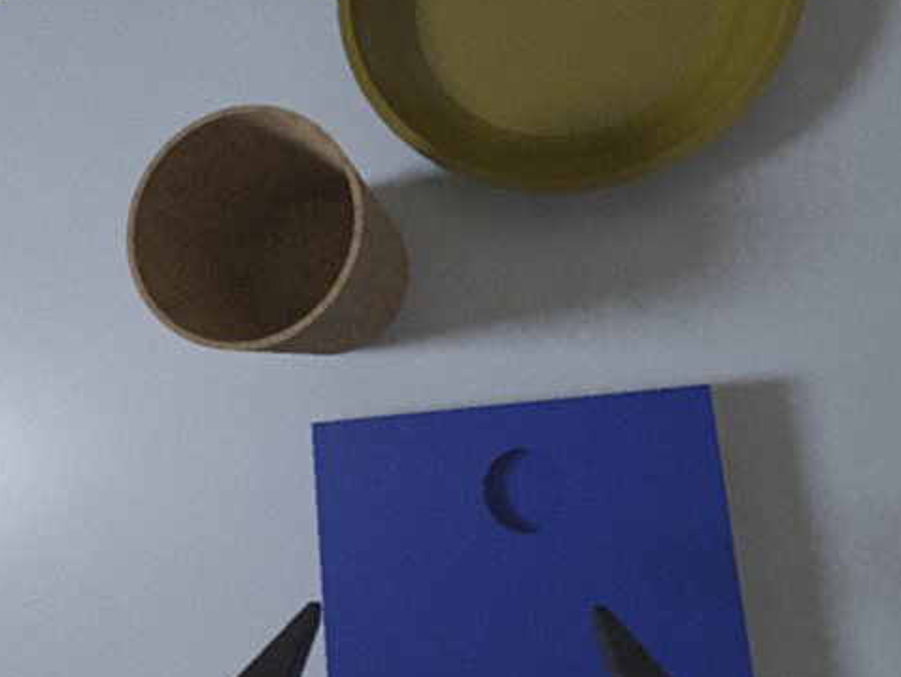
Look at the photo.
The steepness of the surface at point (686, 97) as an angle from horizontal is 25°.
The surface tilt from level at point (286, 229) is 0°.
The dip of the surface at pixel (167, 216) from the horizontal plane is 87°.
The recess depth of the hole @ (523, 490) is 0.004m.
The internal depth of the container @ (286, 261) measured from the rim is 0.051m.
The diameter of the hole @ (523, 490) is 0.022m.
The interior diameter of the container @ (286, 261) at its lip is 0.053m.
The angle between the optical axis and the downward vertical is 11°.
